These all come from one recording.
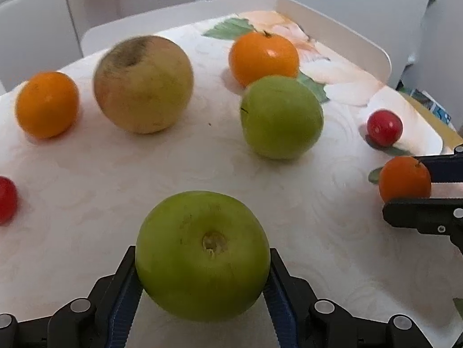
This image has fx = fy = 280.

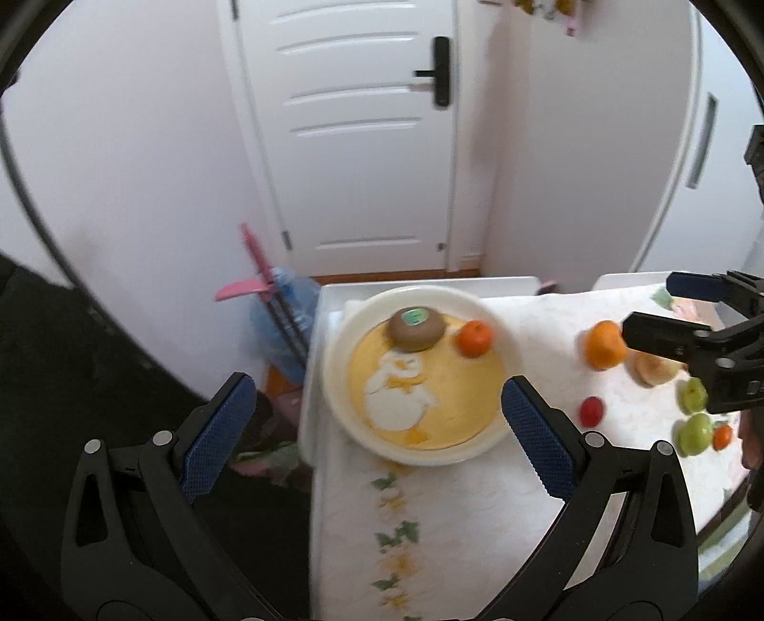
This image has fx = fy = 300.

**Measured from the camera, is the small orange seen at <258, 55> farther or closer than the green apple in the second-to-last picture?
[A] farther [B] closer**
A

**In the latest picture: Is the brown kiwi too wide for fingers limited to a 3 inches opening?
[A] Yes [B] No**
B

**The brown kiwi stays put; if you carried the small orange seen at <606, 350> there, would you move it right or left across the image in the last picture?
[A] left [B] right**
A

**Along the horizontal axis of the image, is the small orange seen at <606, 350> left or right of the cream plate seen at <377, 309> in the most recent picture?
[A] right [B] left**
A

